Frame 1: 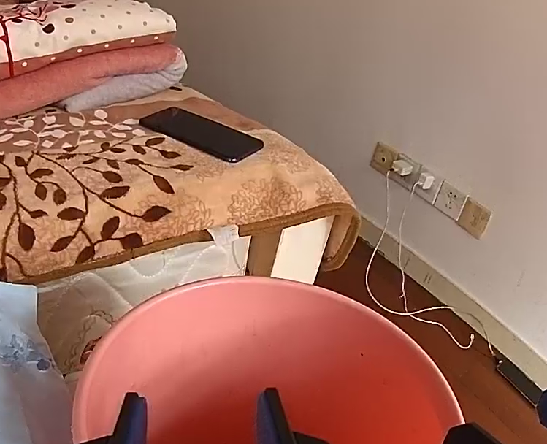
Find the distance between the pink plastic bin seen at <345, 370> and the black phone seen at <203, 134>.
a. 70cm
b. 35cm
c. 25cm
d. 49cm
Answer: b
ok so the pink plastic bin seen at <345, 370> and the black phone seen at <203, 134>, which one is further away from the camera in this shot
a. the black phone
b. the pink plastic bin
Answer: a
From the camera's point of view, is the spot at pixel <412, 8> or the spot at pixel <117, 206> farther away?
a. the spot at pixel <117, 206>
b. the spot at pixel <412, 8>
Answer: b
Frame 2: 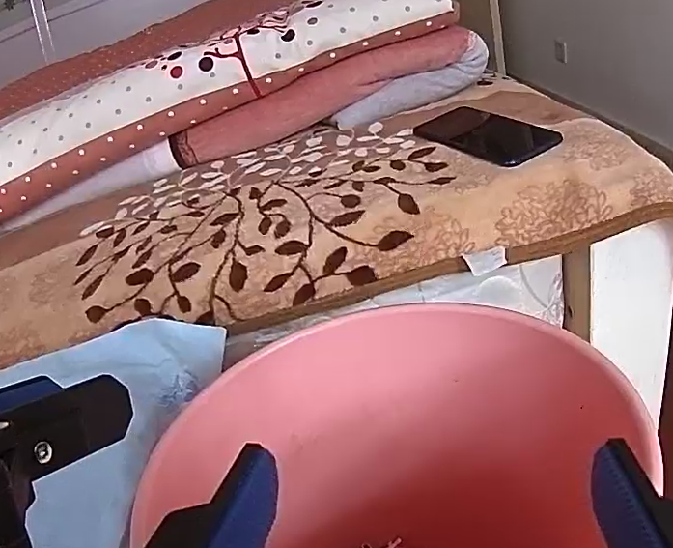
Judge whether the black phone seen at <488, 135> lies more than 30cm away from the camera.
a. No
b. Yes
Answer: b
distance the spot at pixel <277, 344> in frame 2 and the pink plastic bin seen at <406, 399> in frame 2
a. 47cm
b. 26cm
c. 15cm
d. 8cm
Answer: d
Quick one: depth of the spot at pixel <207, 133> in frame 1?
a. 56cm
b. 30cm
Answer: a
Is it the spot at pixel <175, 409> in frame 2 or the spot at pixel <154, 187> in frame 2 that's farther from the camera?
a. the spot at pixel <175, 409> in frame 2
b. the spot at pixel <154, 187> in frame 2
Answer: b
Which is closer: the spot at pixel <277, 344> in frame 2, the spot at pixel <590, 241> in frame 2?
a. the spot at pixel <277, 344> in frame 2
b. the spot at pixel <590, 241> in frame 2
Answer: a
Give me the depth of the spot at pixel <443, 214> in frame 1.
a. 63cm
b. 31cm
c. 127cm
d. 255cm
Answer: c
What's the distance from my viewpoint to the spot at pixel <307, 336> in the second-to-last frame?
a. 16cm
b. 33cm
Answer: b
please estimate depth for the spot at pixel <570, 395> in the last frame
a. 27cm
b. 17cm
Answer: a
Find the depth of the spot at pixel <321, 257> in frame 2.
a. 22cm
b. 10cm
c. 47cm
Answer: c
